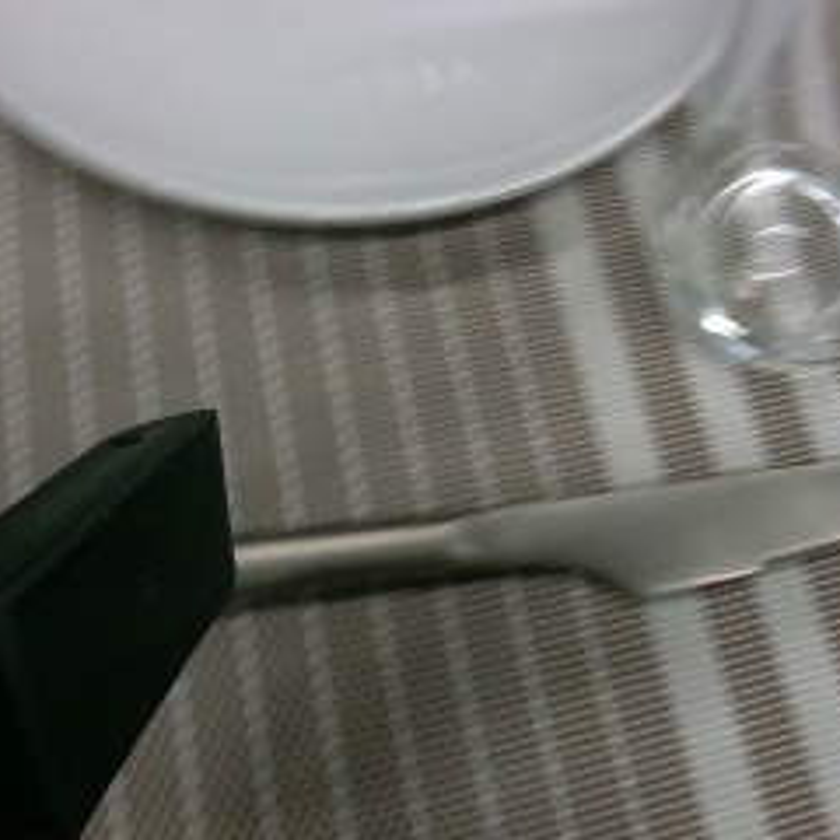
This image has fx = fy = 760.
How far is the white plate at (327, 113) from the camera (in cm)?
15.4
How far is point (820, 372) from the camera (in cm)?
16.9
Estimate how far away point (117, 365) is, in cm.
15.8
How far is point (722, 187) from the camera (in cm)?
18.1
